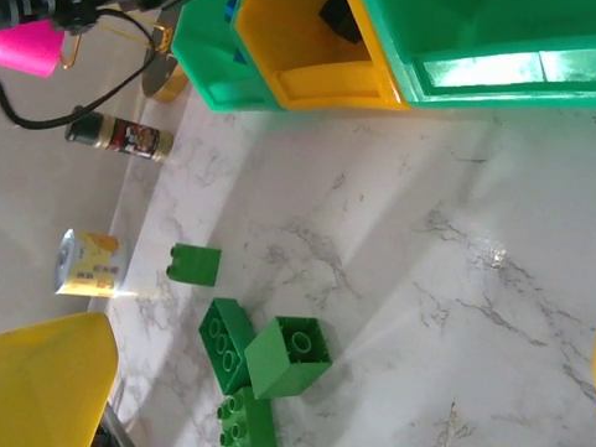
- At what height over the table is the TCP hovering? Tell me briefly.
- The drop is 0.137 m.
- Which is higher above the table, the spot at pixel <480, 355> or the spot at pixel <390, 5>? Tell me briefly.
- It's the spot at pixel <390, 5>.
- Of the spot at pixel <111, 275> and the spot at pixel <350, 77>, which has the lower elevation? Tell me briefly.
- It's the spot at pixel <111, 275>.
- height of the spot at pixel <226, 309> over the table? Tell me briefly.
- It's 0.018 m up.
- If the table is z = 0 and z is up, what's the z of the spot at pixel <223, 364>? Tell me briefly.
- Its height is 0.022 m.
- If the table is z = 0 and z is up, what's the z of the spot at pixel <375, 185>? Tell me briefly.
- It's 0.000 m up.
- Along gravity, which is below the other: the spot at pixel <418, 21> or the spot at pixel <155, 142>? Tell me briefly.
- The spot at pixel <155, 142> is lower.
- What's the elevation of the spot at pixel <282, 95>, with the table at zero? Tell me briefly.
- Its height is 0.041 m.
